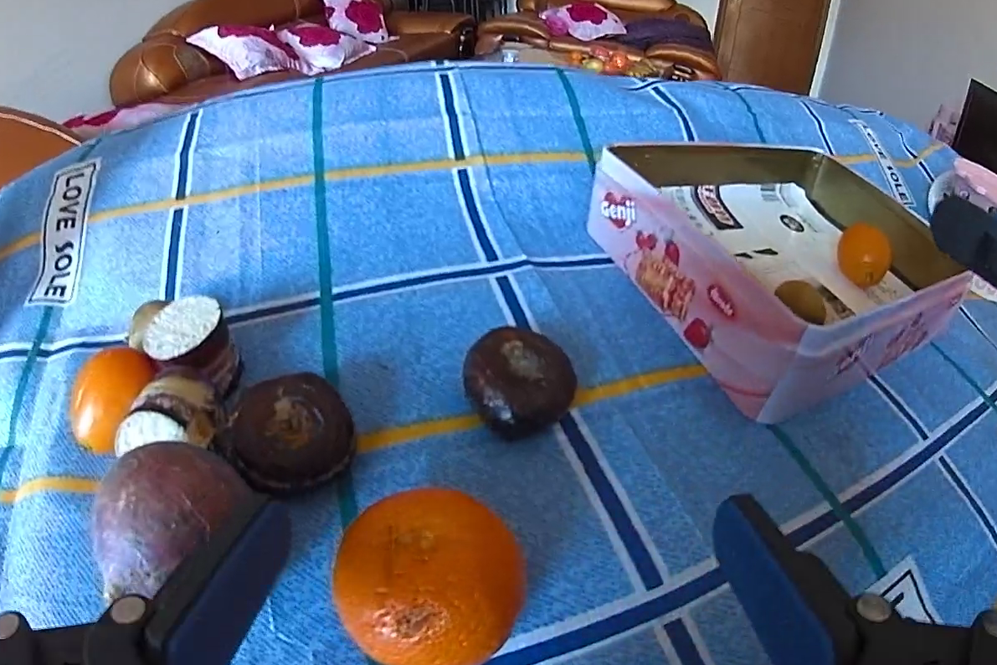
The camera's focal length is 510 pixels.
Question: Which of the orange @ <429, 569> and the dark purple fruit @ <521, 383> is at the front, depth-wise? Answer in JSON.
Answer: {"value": "orange"}

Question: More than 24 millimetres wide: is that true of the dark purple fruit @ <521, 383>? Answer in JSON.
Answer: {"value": true}

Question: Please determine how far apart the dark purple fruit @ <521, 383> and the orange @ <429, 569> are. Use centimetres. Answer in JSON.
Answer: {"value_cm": 7.2}

